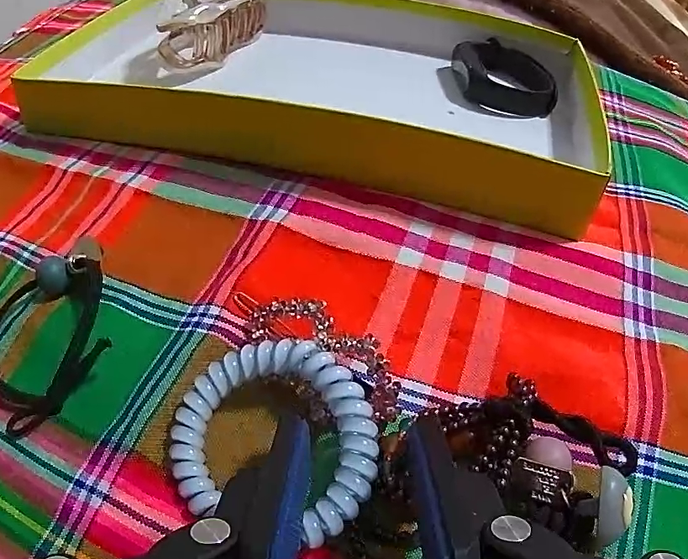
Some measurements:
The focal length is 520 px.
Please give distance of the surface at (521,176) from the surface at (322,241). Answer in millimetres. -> Somewhere around 74 mm.
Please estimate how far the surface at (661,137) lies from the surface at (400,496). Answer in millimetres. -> Roughly 253 mm.
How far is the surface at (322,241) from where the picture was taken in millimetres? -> Somewhere near 179 mm.
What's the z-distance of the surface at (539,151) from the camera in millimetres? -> Maybe 225 mm.
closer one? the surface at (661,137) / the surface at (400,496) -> The surface at (400,496) sits closer.
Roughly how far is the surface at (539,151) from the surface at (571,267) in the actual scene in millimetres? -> The distance is about 75 mm.
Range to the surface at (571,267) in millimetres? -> It's roughly 177 mm from the lens.
